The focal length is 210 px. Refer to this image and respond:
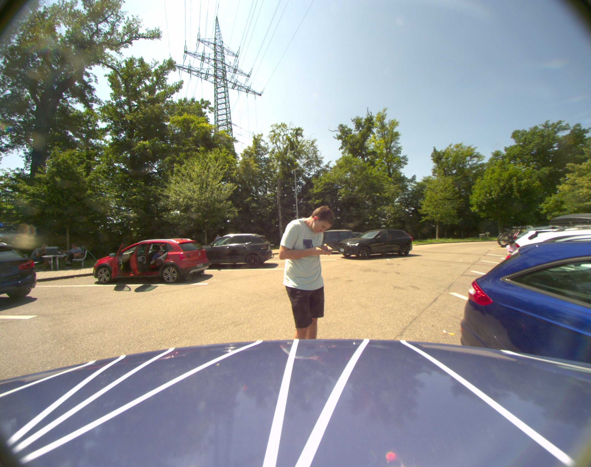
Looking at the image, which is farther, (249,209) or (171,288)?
(249,209)

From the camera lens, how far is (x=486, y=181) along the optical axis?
87.1 ft

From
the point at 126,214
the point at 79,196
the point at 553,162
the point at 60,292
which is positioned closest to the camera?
the point at 60,292

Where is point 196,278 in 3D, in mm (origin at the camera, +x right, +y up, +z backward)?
(-3924, -1683, -8168)

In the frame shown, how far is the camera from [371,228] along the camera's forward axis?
32.1 meters

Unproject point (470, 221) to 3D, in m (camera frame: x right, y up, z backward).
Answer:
(30.36, 2.57, -36.20)

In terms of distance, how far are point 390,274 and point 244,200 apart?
18.8 m

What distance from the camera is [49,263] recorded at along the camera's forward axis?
9656mm

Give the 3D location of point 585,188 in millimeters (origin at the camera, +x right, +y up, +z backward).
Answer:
(19309, 3145, -13857)

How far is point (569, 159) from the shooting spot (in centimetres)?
4402

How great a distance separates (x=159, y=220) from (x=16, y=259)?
1625cm

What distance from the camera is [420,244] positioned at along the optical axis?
71.4ft

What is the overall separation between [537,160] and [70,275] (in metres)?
75.2

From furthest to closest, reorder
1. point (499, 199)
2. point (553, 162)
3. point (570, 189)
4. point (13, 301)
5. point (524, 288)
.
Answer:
point (553, 162) → point (499, 199) → point (570, 189) → point (13, 301) → point (524, 288)

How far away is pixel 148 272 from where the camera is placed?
23.5 feet

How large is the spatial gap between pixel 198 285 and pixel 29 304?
4.09 metres

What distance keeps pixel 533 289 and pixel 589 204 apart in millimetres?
21334

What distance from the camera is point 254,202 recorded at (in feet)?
82.5

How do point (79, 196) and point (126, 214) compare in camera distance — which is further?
point (126, 214)

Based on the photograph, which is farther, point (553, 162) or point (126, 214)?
point (553, 162)

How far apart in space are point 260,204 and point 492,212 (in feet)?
91.5

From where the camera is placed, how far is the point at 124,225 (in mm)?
20265

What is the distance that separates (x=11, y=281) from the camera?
5.14 m
